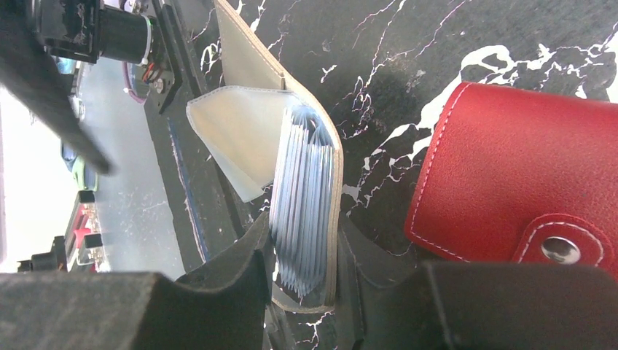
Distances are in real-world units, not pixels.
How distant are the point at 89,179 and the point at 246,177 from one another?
0.684m

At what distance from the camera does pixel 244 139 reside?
0.149 meters

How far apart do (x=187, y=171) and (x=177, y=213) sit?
56 millimetres

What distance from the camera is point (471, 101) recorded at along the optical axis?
120mm

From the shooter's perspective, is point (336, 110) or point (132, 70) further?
point (132, 70)

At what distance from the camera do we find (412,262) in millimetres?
171

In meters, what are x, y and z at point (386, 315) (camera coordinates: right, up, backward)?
(0.013, -0.022, -0.051)

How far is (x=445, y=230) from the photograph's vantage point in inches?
4.91

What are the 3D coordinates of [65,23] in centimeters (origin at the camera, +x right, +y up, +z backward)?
(-25.4, 16.1, -32.5)

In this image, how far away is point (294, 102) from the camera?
0.137m

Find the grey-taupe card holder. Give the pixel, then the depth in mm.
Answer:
(306, 182), 122 mm

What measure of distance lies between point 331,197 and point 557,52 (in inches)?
4.26

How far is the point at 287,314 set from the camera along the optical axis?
0.806 feet

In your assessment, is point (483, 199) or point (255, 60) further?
point (255, 60)

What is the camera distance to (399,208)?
0.176 metres

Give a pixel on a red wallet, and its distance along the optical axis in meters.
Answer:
(525, 182), 0.106 meters

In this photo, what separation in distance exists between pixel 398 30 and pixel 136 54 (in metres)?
0.358

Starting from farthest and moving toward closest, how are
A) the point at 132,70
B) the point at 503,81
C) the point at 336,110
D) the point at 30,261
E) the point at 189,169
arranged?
the point at 30,261
the point at 132,70
the point at 189,169
the point at 336,110
the point at 503,81

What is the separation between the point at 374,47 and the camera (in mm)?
185
